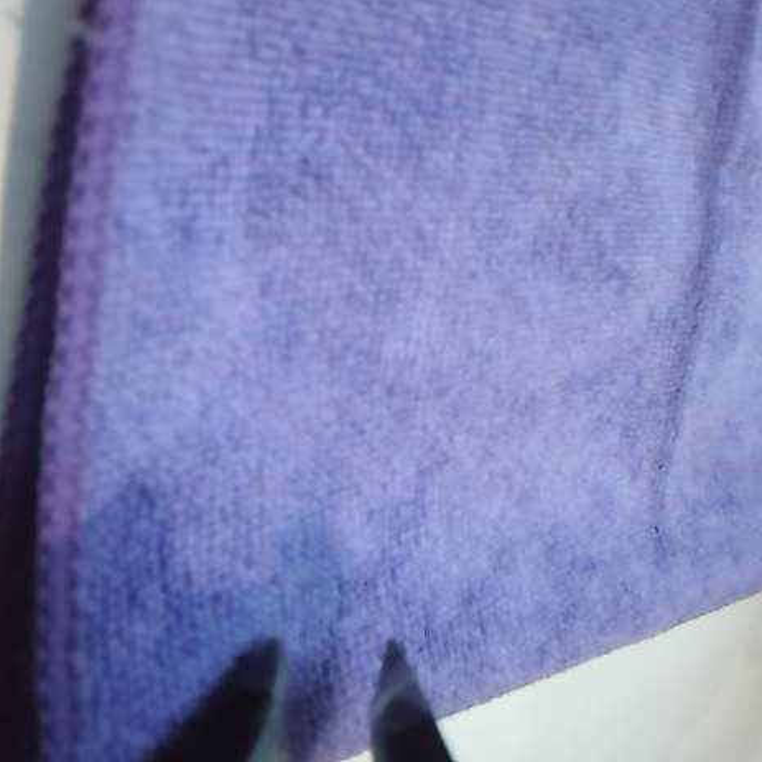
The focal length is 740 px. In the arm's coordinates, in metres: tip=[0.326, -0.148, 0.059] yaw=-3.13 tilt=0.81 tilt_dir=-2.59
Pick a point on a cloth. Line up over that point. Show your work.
Cloth: pixel (468, 308)
Spot straight below the gripper: (245, 607)
Error right in the picture: about 0.045 m
Error up in the picture: about 0.044 m
Picture right, in the arm's axes = (cos(yaw), sin(yaw)) = (cos(-3.13), sin(-3.13)) = (-1.000, -0.012)
Picture up, in the arm's axes = (-sin(yaw), cos(yaw)) = (0.012, -1.000)
Move = error right * picture right + error up * picture up = 0.045 * (-1.000, -0.012) + 0.044 * (0.012, -1.000) = (-0.044, -0.045) m
Goal = tip + move = (0.326, -0.148) + (-0.044, -0.045) = (0.282, -0.193) m
Distance to move = sqrt((-0.044)^2 + (-0.045)^2) = 0.063 m
Lined up before the move (within 0.02 m)? 0.063 >= 0.02, so no
